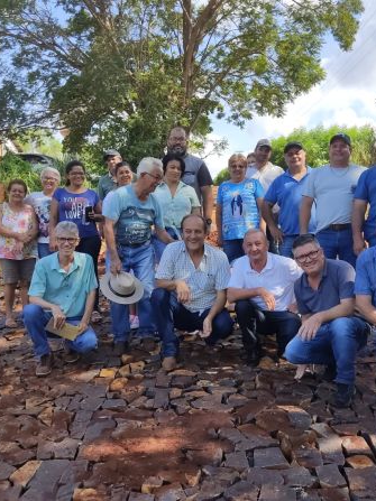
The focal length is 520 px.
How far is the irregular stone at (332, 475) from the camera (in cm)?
263.3
